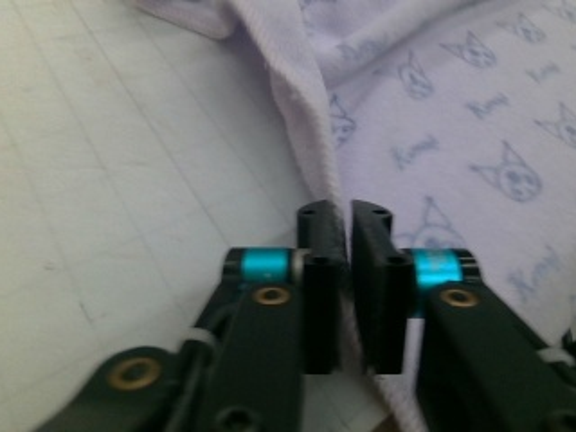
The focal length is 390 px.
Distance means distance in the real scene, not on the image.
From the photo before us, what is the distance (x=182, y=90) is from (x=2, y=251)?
0.262 feet

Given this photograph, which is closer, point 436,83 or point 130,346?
point 130,346

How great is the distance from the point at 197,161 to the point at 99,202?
1.28 inches

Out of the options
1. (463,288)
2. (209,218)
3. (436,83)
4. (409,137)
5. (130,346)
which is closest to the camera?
(463,288)

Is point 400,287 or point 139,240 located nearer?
point 400,287

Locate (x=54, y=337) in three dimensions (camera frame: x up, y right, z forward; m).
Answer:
(-0.029, -0.055, 0.094)

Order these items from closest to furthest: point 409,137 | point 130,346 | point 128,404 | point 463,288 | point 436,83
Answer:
point 128,404
point 463,288
point 130,346
point 409,137
point 436,83

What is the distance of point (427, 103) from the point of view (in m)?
0.165

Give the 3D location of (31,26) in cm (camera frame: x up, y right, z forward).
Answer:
(7.4, -9.9, 15.4)

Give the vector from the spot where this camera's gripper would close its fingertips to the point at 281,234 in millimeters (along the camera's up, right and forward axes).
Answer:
(2, -16, 8)

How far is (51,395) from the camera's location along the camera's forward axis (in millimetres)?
88

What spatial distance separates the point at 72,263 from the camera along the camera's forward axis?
0.105 m

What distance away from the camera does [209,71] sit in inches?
6.22

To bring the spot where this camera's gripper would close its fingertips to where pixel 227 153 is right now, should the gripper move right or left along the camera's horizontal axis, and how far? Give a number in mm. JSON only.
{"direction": "left", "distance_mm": 35}

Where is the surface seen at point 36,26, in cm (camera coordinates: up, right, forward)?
(7.4, -9.8, 15.5)

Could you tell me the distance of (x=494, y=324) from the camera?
6.2 centimetres

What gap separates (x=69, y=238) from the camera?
0.356ft

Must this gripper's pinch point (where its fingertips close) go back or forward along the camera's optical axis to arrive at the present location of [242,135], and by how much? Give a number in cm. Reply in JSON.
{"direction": "forward", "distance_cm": 2.8}

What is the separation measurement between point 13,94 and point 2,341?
0.279 ft

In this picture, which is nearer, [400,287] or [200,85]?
[400,287]

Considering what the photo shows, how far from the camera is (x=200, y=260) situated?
112 millimetres

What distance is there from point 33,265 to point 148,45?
0.329 ft

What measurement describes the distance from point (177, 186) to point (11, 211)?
45mm

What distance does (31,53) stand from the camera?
146 millimetres

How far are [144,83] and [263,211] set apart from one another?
7.0 centimetres

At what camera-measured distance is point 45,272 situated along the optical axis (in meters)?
0.102

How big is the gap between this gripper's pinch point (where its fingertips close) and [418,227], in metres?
0.025
